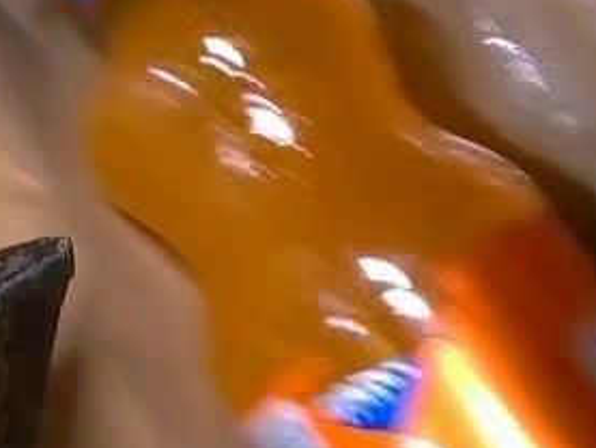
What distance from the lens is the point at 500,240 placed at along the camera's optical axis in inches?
4.23

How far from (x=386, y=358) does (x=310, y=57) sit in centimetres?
4.1

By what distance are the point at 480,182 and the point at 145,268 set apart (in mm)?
50

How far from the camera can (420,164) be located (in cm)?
11.1

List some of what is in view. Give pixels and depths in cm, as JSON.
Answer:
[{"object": "orange bottle", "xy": [394, 356], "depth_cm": 10.7}]

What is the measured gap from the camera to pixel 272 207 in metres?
0.11

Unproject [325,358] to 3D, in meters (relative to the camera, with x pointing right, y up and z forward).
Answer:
(0.004, -0.017, 0.109)

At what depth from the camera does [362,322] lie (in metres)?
0.11

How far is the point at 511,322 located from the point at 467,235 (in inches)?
0.46

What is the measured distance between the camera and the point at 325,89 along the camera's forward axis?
0.374ft

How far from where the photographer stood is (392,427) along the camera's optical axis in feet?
0.35

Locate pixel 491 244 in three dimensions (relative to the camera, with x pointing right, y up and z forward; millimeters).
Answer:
(24, -2, 107)

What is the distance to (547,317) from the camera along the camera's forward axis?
0.11m

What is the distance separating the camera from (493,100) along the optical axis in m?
0.12

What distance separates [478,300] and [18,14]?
0.09 m
